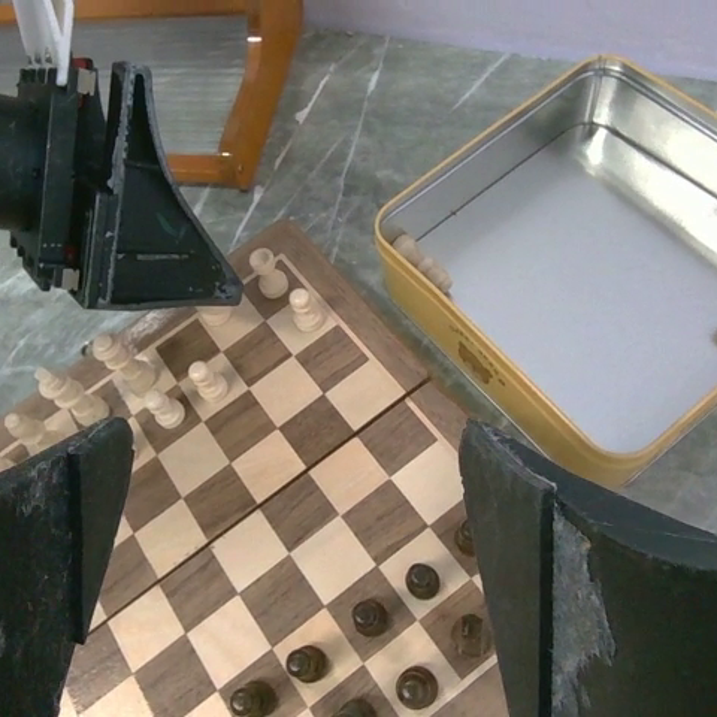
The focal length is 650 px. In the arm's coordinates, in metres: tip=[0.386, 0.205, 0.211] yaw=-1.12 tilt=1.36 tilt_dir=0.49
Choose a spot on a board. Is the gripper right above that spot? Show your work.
Board: at (362, 519)
Where the gripper would land: (379, 569)
Gap right in the image ≈ -0.007 m
Gap up in the image ≈ 0.025 m
Image right, in the arm's axes = (cos(yaw), sin(yaw)) = (cos(-1.12), sin(-1.12)) = (0.436, -0.900)
Image up, in the arm's axes = (-sin(yaw), cos(yaw)) = (0.900, 0.436)
Move = gap right × image right + gap up × image up = -0.007 × (0.436, -0.900) + 0.025 × (0.900, 0.436) = (0.019, 0.017) m
Target = tip + move = (0.386, 0.205) + (0.019, 0.017) = (0.405, 0.222) m
Distance to move = √(0.019² + 0.017²) = 0.025 m
Lined up (within 0.02 m)? 0.025 ≥ 0.02, so no
